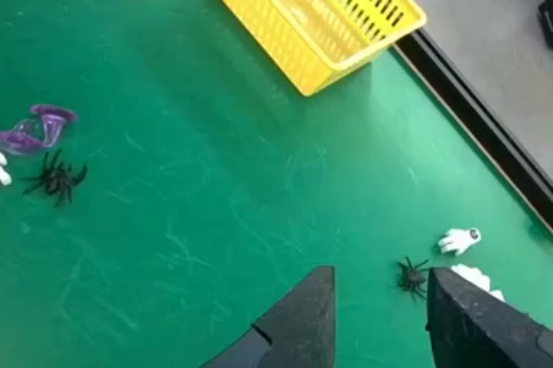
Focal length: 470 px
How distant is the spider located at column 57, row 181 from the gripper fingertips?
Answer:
23.1 cm.
